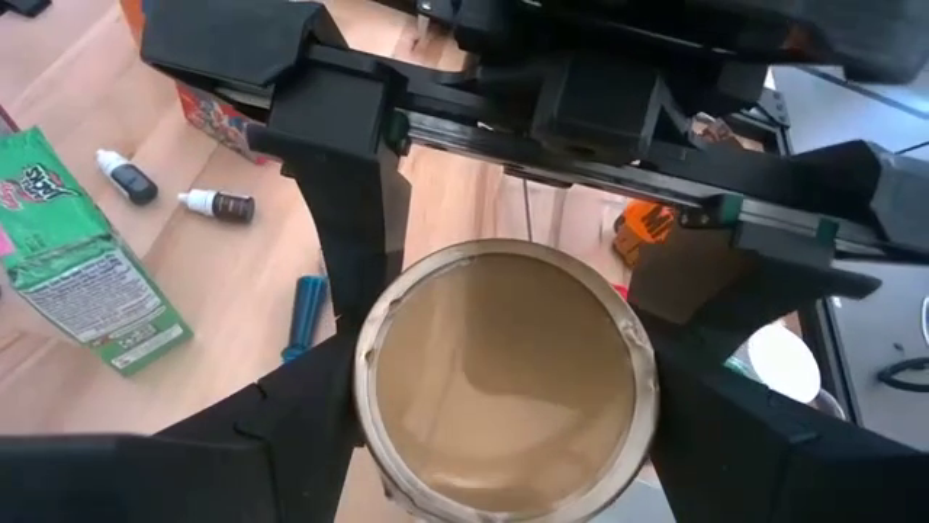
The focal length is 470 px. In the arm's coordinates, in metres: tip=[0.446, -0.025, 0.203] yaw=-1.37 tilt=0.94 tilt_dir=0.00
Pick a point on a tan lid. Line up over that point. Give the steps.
Tan lid: pixel (508, 390)
Spot straight below the gripper: (506, 344)
Offset right in the image ≈ -0.003 m
Offset up in the image ≈ -0.013 m
Image right, in the arm's axes = (cos(yaw), sin(yaw)) = (cos(-1.37), sin(-1.37)) = (0.199, -0.980)
Image up, in the arm's axes = (-sin(yaw), cos(yaw)) = (0.980, 0.199)
Move = offset right * image right + offset up * image up = -0.003 * (0.199, -0.980) + (-0.013) * (0.980, 0.199) = (-0.013, 0.000) m
Goal = tip + move = (0.446, -0.025) + (-0.013, 0.000) = (0.433, -0.025) m
Length of the move = sqrt((-0.013)^2 + 0.000^2) = 0.013 m
Lined up already (within 0.02 m)? 0.013 < 0.02, so yes
